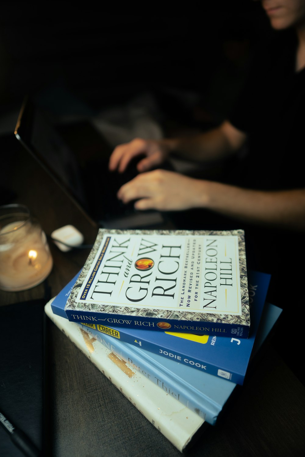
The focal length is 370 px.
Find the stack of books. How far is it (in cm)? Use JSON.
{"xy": [169, 320], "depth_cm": 38.3}
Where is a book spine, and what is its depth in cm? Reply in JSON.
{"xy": [154, 323], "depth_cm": 39.0}
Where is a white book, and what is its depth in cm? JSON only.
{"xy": [135, 386], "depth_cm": 40.1}
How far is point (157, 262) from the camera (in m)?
0.45
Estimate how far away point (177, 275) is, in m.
0.43
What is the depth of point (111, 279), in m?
0.43
